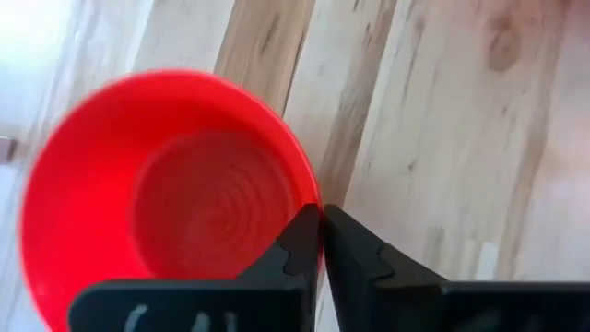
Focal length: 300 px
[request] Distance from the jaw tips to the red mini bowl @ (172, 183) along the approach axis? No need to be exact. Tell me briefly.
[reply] About 0.04 m, forward only.
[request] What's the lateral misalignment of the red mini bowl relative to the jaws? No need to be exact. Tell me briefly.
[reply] 0.07 m to the left, approximately.
